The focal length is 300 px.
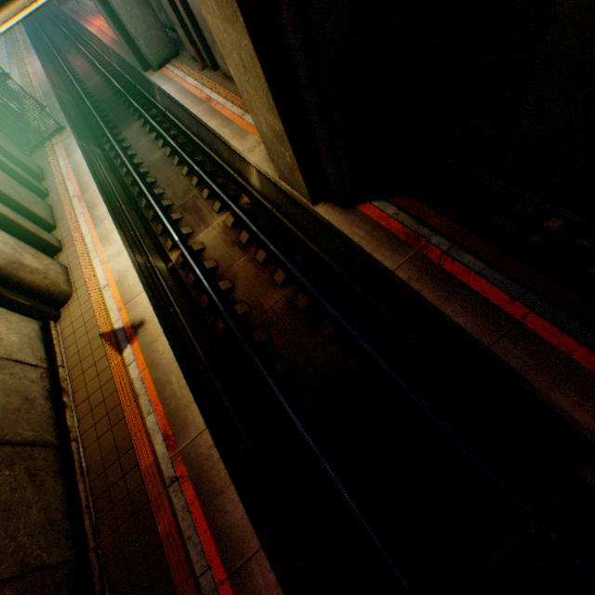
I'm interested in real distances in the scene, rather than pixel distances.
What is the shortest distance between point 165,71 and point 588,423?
18.8 m

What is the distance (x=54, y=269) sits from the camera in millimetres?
8391

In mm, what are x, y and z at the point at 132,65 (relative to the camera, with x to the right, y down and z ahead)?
(-8970, -12609, 16172)

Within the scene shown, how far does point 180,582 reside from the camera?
4418 mm

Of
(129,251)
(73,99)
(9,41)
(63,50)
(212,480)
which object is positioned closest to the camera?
(212,480)

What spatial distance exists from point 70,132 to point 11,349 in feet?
42.1

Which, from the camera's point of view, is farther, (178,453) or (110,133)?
(110,133)

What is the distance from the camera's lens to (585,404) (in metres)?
3.92

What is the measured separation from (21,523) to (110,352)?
3.26 metres

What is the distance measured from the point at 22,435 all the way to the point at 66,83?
29446 millimetres

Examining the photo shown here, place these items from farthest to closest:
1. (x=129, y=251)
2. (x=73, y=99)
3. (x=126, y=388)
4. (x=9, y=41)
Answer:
(x=9, y=41)
(x=73, y=99)
(x=129, y=251)
(x=126, y=388)

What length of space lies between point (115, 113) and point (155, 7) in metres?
5.70

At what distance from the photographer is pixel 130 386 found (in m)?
6.32

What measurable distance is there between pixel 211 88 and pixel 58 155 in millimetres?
7852

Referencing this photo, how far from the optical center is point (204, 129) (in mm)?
11547

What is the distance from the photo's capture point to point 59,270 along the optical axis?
8.56m

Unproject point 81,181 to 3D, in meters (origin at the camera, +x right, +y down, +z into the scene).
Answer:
(-8.37, -4.48, 11.52)

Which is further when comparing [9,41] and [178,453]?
[9,41]

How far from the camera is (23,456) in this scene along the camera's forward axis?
517 cm

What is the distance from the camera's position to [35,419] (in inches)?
228

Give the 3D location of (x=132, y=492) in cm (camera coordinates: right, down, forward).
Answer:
(-293, 346, 528)

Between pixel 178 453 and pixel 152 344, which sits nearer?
pixel 178 453

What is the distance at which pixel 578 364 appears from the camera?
4.13 meters
